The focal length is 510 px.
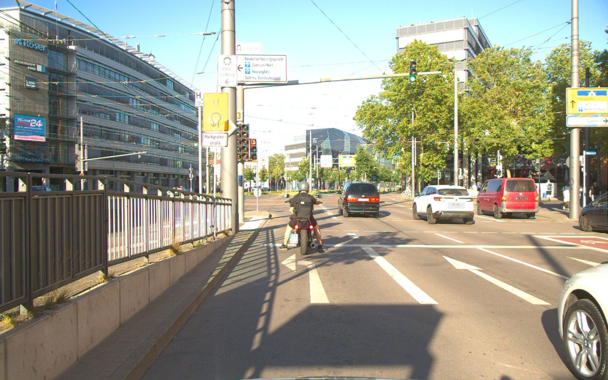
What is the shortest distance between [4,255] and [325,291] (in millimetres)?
4851

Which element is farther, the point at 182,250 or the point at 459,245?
the point at 459,245

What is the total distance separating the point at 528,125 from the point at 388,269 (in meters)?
65.1

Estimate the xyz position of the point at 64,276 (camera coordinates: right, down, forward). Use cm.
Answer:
(-188, 66, 393)

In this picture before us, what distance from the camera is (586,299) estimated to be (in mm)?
4165

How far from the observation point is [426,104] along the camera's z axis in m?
67.0

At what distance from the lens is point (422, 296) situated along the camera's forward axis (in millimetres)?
7191

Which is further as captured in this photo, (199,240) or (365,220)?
(365,220)

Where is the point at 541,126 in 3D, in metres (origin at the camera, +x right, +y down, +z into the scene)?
(25.24, -6.30, 55.53)

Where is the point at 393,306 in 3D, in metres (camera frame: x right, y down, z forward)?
(1.08, 1.47, 6.58)

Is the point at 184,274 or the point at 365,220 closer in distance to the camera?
the point at 184,274

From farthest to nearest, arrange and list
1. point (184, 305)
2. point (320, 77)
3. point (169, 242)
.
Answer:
point (320, 77) → point (169, 242) → point (184, 305)

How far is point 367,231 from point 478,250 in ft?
16.5

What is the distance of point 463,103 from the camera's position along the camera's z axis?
75113mm

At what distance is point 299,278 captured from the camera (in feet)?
27.5

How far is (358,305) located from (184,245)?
163 inches

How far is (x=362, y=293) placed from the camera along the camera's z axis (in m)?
7.28

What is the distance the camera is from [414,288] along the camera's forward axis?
7.73 meters

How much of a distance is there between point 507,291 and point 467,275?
4.26 feet

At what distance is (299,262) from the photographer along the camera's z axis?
1016 centimetres

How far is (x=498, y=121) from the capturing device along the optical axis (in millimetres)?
68183

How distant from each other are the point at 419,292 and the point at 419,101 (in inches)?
2504

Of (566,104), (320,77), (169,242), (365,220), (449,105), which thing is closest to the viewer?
(169,242)
